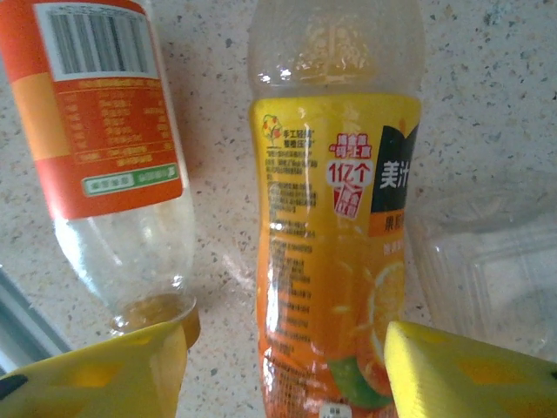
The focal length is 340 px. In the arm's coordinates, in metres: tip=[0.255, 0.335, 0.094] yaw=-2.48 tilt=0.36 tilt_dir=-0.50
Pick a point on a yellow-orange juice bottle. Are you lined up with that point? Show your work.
Yellow-orange juice bottle: pixel (331, 261)
Where the gripper would land: (294, 306)
Gap right in the image ≈ 0.012 m
Gap up in the image ≈ 0.017 m
Image right, in the arm's axes = (cos(yaw), sin(yaw)) = (cos(-2.48), sin(-2.48)) = (-0.789, -0.614)
Image up, in the arm's axes = (-sin(yaw), cos(yaw)) = (0.614, -0.789)
Move = gap right × image right + gap up × image up = 0.012 × (-0.789, -0.614) + 0.017 × (0.614, -0.789) = (0.001, -0.021) m
Target = tip + move = (0.255, 0.335) + (0.001, -0.021) = (0.256, 0.314) m
Length of the move = √(0.001² + (-0.021)²) = 0.021 m
Lined up (within 0.02 m)? 0.021 ≥ 0.02, so no
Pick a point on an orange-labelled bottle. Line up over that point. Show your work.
Orange-labelled bottle: pixel (113, 131)
Where the gripper would land: (294, 306)
Gap right in the image ≈ -0.065 m
Gap up in the image ≈ 0.061 m
Image right, in the arm's axes = (cos(yaw), sin(yaw)) = (cos(-2.48), sin(-2.48)) = (-0.789, -0.614)
Image up, in the arm's axes = (-sin(yaw), cos(yaw)) = (0.614, -0.789)
Move = gap right × image right + gap up × image up = -0.065 × (-0.789, -0.614) + 0.061 × (0.614, -0.789) = (0.089, -0.008) m
Target = tip + move = (0.255, 0.335) + (0.089, -0.008) = (0.344, 0.327) m
Length of the move = √(0.089² + (-0.008)²) = 0.089 m
Lined up before moving (within 0.02 m)? 0.089 ≥ 0.02, so no
